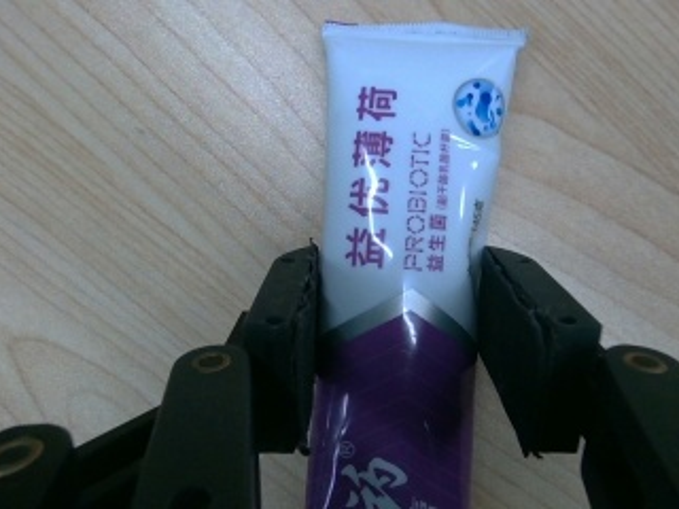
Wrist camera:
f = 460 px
Input: I'd like to know which is nearer the camera: the spot at (279, 153) or the spot at (429, 429).
Output: The spot at (429, 429).
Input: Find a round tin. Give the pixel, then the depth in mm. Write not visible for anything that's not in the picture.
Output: not visible
